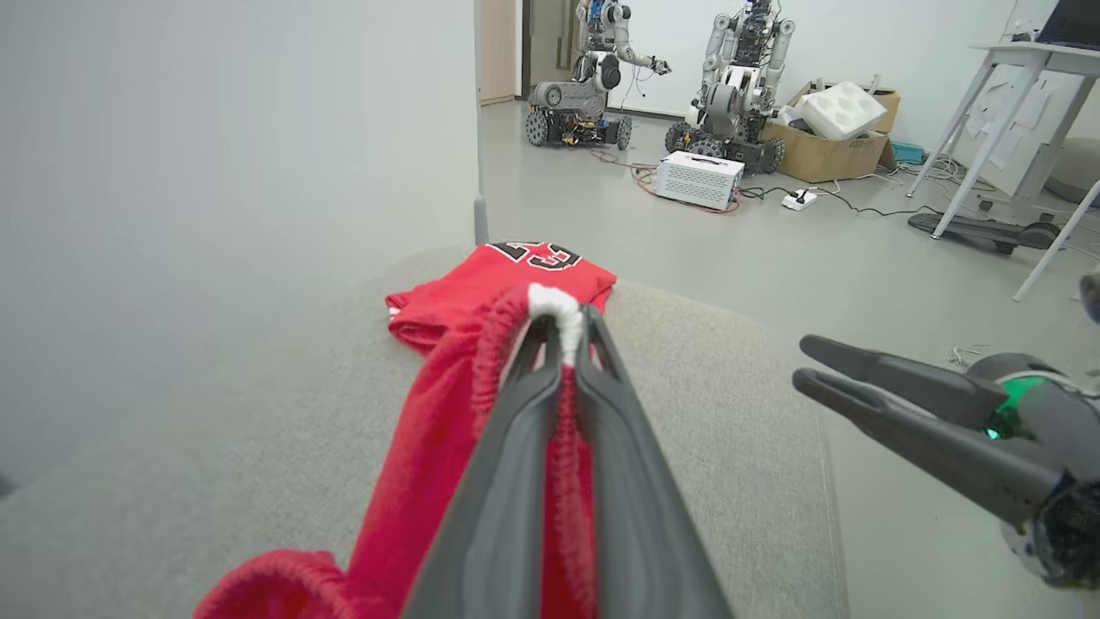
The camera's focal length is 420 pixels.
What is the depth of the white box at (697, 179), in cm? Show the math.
Real size: about 32.6 cm
Edge pixels: (657, 172), (736, 187)
Size in the image = sqrt((736 - 657)^2 + (187 - 172)^2) = 80 px
Distance = focal length * real size / size in the image = 420 * 32.6 / 80 = 171.2 cm
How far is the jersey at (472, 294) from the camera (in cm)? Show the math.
Real size: about 23.0 cm
Edge pixels: (391, 314), (595, 265)
Size in the image = sqrt((595 - 391)^2 + (314 - 265)^2) = 210 px
Distance = focal length * real size / size in the image = 420 * 23.0 / 210 = 46.0 cm
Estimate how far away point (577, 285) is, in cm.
44.0
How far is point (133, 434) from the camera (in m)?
0.29
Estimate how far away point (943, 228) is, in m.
1.69
